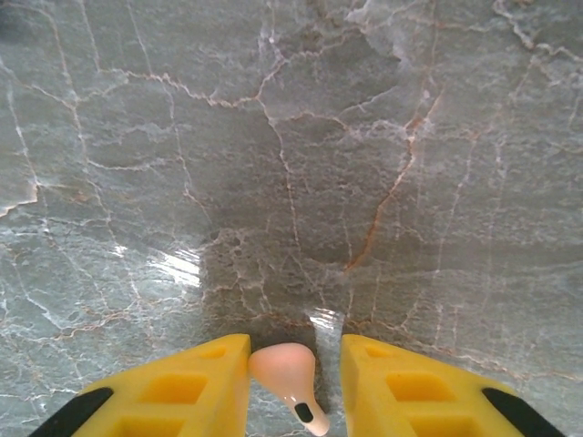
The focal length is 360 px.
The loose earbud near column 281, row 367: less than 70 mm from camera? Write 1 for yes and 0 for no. 0
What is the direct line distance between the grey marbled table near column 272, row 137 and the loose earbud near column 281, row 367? 55 mm.
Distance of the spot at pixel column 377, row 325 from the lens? 89 mm.
